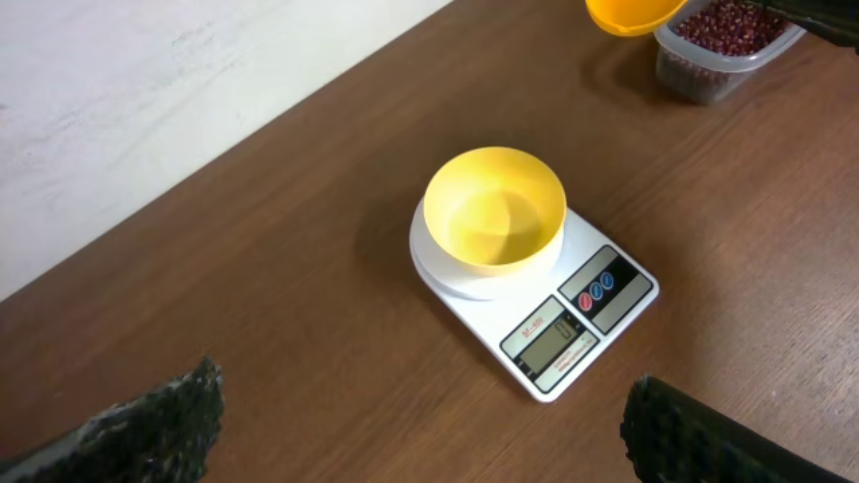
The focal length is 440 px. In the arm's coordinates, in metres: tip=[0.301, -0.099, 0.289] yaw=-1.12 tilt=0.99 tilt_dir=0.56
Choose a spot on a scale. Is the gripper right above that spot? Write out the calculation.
Scale: pixel (591, 302)
Spot straight below the gripper: (490, 466)
Offset right in the image: about 0.096 m
Offset up in the image: about 0.127 m
Image right, in the arm's axes = (cos(yaw), sin(yaw)) = (cos(-1.12), sin(-1.12)) = (0.436, -0.900)
Image up, in the arm's axes = (-sin(yaw), cos(yaw)) = (0.900, 0.436)
Move = offset right * image right + offset up * image up = 0.096 * (0.436, -0.900) + 0.127 * (0.900, 0.436) = (0.156, -0.031) m
Target = tip + move = (0.301, -0.099) + (0.156, -0.031) = (0.457, -0.130) m
Length of the move = sqrt(0.156^2 + (-0.031)^2) = 0.159 m
Lined up (within 0.02 m)? 0.159 >= 0.02, so no
